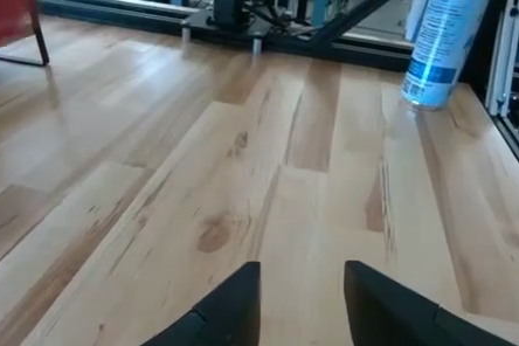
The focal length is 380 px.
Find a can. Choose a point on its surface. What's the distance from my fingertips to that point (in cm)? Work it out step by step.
Where the fingertips would meet: at (306, 280), depth ≈ 11.0 cm
Can: at (451, 18), depth ≈ 38.9 cm
Forward = object depth - fingertip depth = 38.9 - 11.0 = 27.9 cm
Right of the fingertips ≈ 17.7 cm
Down from the fingertips ≈ -22.2 cm
Total distance = √(forward² + right² + down²) = √(27.9² + 17.7² + (-22.2)²) = 39.8 cm
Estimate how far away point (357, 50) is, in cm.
54.9
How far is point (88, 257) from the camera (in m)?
0.222
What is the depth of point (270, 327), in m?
0.199
